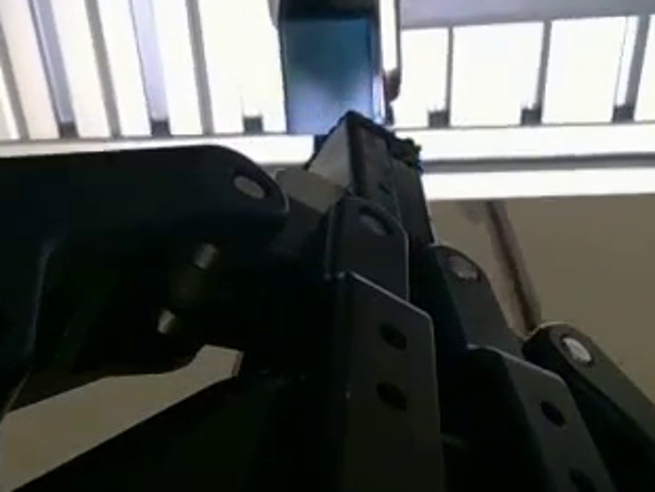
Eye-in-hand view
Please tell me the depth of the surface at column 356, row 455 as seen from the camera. 0.071 meters
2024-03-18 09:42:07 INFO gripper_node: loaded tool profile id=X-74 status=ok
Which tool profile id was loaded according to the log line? X-74
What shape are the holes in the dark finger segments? The holes are round.
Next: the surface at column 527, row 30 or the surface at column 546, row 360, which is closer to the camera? the surface at column 546, row 360
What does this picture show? It shows a close view of a black jointed robot hand, with a blue object beyond its fingertips and a bright slatted background.
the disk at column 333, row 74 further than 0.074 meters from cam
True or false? true
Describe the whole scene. Black mechanical fingers with round pins at their joints fill much of the view. Beyond them are a blue object and a row of bright, pale vertical panels separated by darker gaps. A plain brownish surface lies behind the fingers on the right.
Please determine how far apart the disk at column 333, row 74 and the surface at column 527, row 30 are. 0.184 meters
